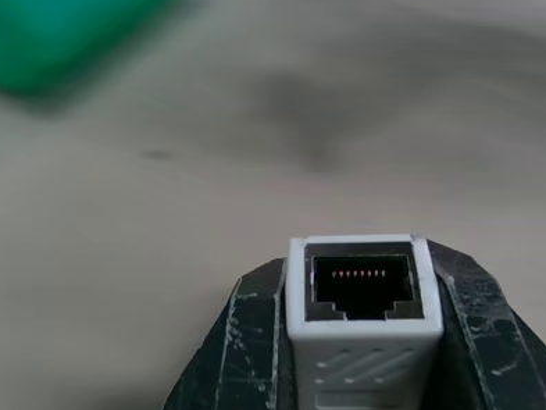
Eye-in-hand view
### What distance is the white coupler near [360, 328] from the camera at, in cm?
7.0 centimetres

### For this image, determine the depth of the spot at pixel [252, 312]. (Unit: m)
0.073 metres

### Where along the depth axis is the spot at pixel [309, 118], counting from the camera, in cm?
15.7 centimetres

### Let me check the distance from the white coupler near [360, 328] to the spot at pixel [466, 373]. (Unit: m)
0.014 metres

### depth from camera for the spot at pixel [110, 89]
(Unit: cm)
16.7 centimetres

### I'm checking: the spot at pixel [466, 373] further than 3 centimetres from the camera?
Yes

